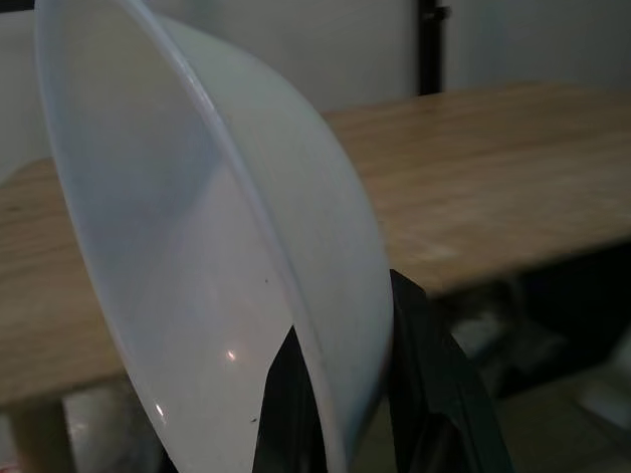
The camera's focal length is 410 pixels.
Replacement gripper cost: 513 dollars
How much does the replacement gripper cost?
513 dollars
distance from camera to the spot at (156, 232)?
about 174 millimeters
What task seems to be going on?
A bowl seems to be being picked up or moved near a wooden table.
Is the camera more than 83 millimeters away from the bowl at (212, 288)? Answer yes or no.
yes
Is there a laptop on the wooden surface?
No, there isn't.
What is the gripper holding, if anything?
The gripper is holding a white bowl by its rim.
